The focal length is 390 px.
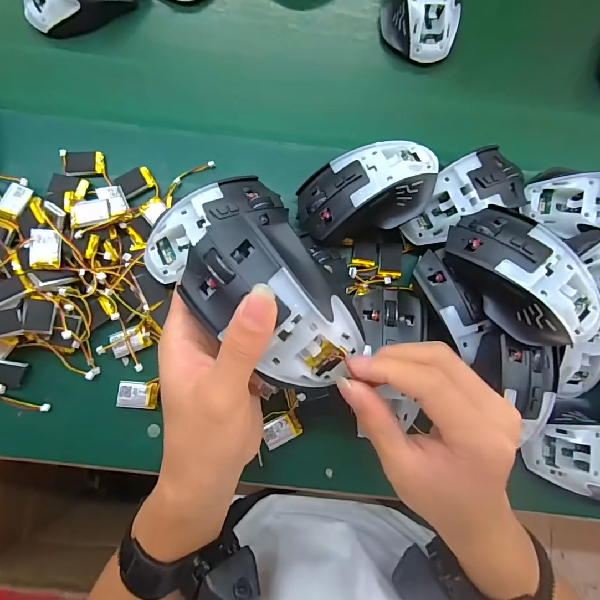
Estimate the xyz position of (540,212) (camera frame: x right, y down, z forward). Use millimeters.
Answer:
(213, -78, 340)

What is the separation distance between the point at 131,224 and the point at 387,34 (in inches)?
12.10

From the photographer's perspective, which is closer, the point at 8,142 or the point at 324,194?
the point at 324,194

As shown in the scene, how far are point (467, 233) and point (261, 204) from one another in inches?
6.26

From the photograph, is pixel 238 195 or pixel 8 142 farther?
pixel 8 142

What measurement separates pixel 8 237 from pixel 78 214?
7.6 centimetres

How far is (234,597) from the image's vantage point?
0.234 m

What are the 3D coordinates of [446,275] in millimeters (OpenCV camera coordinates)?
(117, -20, 307)

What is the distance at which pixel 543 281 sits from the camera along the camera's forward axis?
25.7cm

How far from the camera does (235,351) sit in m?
0.190

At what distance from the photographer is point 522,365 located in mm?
276

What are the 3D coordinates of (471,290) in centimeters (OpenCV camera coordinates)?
(13.1, -0.7, 29.4)

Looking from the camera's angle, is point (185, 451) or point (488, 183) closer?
point (185, 451)

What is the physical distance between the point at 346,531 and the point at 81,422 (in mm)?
246

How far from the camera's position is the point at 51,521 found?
29.72 inches

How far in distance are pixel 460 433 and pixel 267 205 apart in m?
0.211

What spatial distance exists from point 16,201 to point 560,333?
0.442 m

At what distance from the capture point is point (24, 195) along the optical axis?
0.334 meters

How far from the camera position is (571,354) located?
0.303 meters

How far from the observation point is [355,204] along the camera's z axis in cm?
29.0

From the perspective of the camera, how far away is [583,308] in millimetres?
275

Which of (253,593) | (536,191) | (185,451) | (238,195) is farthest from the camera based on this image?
(536,191)

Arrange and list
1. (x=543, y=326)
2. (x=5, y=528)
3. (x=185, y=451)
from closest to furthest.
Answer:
(x=185, y=451)
(x=543, y=326)
(x=5, y=528)
